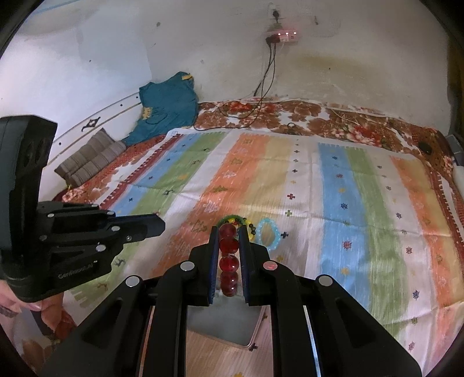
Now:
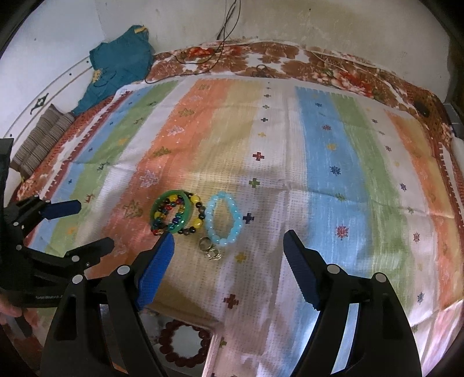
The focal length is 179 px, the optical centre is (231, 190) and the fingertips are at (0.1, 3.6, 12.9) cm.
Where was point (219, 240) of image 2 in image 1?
[265, 247]
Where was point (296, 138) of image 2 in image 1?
[316, 184]
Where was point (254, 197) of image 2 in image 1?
[288, 222]
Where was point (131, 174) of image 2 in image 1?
[195, 202]
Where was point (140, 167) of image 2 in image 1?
[203, 198]
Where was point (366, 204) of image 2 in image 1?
[365, 228]
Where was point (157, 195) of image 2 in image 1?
[219, 218]
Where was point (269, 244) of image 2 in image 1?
[298, 251]
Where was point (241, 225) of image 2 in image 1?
[279, 239]
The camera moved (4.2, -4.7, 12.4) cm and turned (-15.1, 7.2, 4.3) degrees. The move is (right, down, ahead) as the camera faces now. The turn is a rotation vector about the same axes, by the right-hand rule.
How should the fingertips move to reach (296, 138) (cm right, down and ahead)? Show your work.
Match in image 1: (316, 184)
Lens distortion: small
With the camera's turn undone = (316, 184) rotated by (15.1, -7.2, -4.3) degrees = (291, 131)
Parallax in y = 131 - 138 = -7 px, too small to triangulate
Depth by eye ≈ 30.7 cm
Right of the camera ≈ 11.9 cm
Down from the camera ≈ -9.8 cm
Offset = (right, down, depth) - fingertips = (11.9, -9.8, 30.7) - (0.1, 3.6, 12.9) = (11.8, -13.4, 17.8) cm
Between the fingers? no
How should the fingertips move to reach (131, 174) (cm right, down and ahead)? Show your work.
Match in image 1: (195, 202)
Lens distortion: too large to triangulate
Depth by eye ≈ 30.1 cm
Right of the camera ≈ -19.1 cm
Down from the camera ≈ -3.0 cm
Offset = (right, down, depth) - fingertips = (-19.1, -3.0, 30.1) - (0.1, 3.6, 12.9) = (-19.2, -6.6, 17.2) cm
Between the fingers? no
